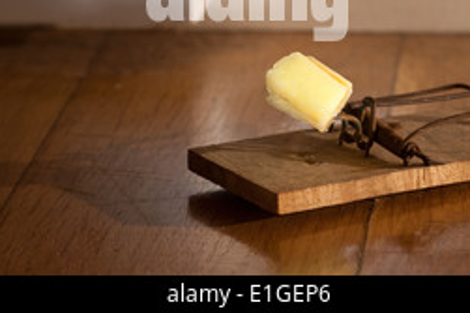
**Question:** Depth ordering question: the spot at pixel <184, 94> in front of the wooden mousetrap base seen at <375, 175> relative to the camera? Reply YES or NO.
**Answer:** NO.

**Question:** Is it the case that the spot at pixel <293, 163> is closer to the camera than the spot at pixel <341, 8>? Reply YES or NO.
**Answer:** YES.

**Question:** What's the camera depth reading for the yellow cheese piece seen at <306, 90>? Tell me briefly.
**Answer:** Depth: 493 millimeters.

**Question:** The spot at pixel <465, 49> or the metal spring of trap seen at <403, 147>, which one's closer? Tell me briefly.
**Answer:** the metal spring of trap seen at <403, 147>

